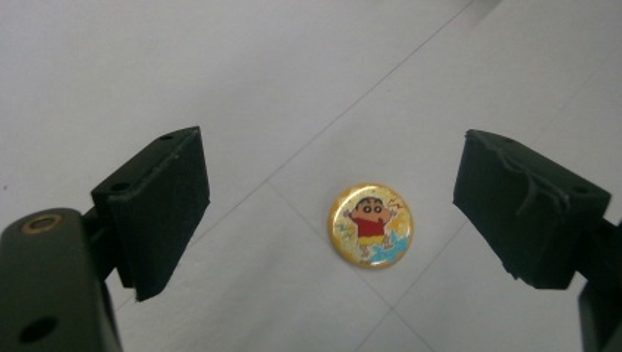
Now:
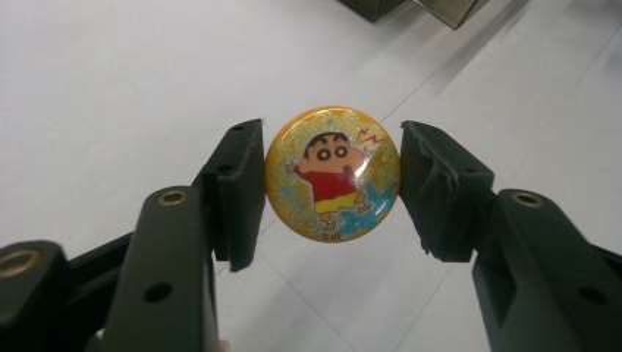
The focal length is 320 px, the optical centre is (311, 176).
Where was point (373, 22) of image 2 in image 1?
out of view
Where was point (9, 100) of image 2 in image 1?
[31, 38]
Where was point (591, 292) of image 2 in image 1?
on the gripper
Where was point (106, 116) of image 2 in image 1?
[122, 53]
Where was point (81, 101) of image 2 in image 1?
[98, 39]
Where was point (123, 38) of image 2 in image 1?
out of view
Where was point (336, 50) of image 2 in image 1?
out of view
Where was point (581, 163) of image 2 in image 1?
out of view
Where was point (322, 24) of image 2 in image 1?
out of view
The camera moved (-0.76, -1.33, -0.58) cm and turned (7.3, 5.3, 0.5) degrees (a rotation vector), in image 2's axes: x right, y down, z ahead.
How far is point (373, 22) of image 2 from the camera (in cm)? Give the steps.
Match in image 1: out of view, so can't triangulate
Depth: about 27.9 cm
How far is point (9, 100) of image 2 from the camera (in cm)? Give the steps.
Match in image 1: (31, 38)
Lens distortion: small
Without the rotation = (31, 38) rotated by (-7.3, -5.3, -0.5) degrees = (-12, 77)
Shift in y = 77 - 100 = -23 px
Pixels from centre = 77 - 176 = -99 px
Depth = (focal length * move down - pixels from centre * move ahead) / shift = (320 * (-1.33) - (-99) * (-0.58)) / (-23) = (-425.6 - 57.42) / (-23) = -483.02 / (-23) = 21.0 cm
